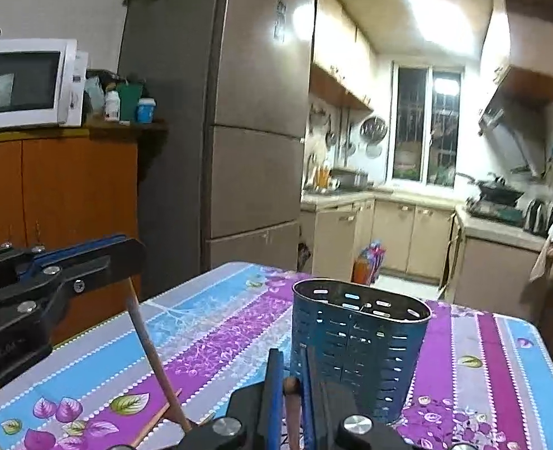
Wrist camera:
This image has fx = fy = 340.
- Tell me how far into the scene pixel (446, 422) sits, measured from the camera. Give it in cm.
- 32.1 cm
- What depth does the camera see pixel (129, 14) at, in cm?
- 119.6 cm
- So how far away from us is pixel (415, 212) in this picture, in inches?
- 117.1 in
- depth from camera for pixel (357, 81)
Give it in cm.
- 276.8 cm
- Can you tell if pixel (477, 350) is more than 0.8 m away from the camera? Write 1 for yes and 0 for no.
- 0
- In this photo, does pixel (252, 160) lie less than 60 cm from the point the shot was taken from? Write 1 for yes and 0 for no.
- 0
